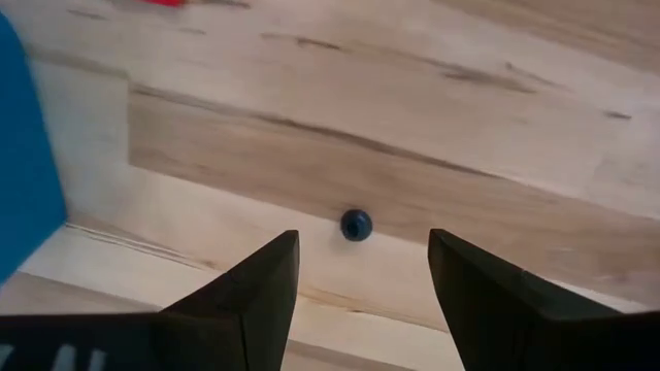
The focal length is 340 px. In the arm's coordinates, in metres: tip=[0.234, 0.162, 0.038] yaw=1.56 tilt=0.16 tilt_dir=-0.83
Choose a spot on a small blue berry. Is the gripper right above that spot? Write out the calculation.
Small blue berry: at (356, 224)
Where the gripper would land: (372, 177)
Offset right in the picture ~ -0.006 m
Offset up in the picture ~ -0.021 m
Picture right, in the arm's axes = (cos(yaw), sin(yaw)) = (cos(1.56), sin(1.56)) = (0.011, 1.000)
Picture up, in the arm's axes = (-sin(yaw), cos(yaw)) = (-1.000, 0.011)
Move = offset right * picture right + offset up * picture up = -0.006 * (0.011, 1.000) + (-0.021) * (-1.000, 0.011) = (0.021, -0.006) m
Goal = tip + move = (0.234, 0.162) + (0.021, -0.006) = (0.255, 0.156) m
Distance to move = sqrt(0.021**2 + (-0.006)**2) = 0.022 m
Lined up (within 0.02 m)? 0.022 >= 0.02, so no
